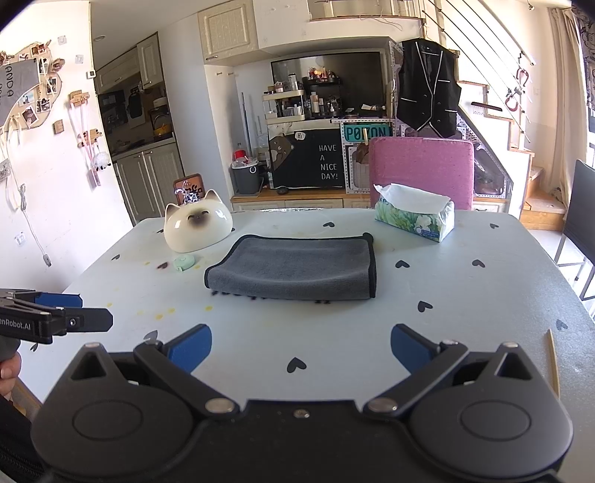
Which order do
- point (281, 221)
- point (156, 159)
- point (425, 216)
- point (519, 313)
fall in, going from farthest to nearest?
point (156, 159)
point (281, 221)
point (425, 216)
point (519, 313)

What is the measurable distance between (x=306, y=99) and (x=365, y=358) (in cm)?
207.1

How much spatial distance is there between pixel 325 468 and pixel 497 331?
39.8cm

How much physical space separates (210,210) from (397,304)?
449 mm

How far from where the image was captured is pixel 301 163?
2.11 meters

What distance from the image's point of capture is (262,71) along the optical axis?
2.03 metres

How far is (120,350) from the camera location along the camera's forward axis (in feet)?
1.21

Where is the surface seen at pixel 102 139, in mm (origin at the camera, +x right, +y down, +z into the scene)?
(-1015, -600, 1028)

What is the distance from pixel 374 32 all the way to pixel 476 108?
2.909 feet

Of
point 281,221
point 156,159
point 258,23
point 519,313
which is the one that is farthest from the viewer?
point 156,159

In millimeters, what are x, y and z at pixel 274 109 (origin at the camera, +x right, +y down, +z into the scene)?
(-232, -1203, 2002)

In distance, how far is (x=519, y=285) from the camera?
0.38 metres

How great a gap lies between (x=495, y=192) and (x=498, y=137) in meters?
0.46

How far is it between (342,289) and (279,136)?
1923mm

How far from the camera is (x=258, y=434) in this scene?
47 millimetres

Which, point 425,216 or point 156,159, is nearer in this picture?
point 425,216

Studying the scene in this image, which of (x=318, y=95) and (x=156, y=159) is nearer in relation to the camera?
(x=318, y=95)

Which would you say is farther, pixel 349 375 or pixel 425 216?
pixel 425 216

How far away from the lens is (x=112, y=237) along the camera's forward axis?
3.871 feet

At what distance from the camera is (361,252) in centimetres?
50.3

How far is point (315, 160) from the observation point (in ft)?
6.75

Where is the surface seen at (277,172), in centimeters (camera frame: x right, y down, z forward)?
(-21.5, -70.7, 220.7)

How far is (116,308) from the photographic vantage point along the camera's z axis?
1.518 feet
